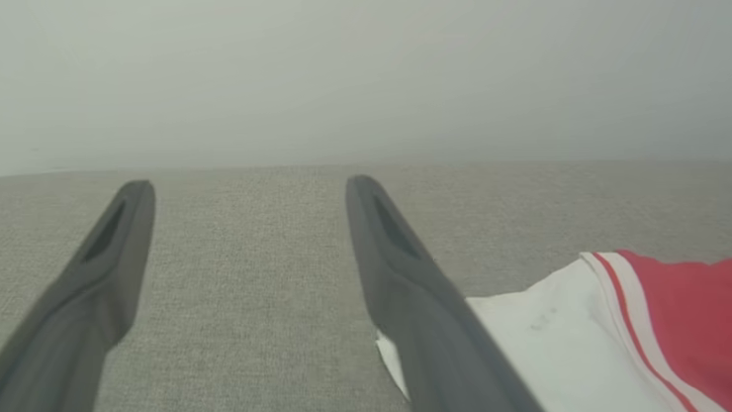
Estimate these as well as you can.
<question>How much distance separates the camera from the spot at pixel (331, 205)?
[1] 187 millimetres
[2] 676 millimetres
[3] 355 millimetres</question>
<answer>[3]</answer>
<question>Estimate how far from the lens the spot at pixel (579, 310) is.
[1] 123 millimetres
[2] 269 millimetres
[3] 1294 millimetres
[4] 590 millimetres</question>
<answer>[2]</answer>
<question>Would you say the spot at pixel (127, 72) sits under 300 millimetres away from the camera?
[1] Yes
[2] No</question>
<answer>[2]</answer>
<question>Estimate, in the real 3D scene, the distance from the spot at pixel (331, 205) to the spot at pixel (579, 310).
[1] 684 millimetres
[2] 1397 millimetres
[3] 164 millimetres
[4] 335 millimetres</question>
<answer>[3]</answer>
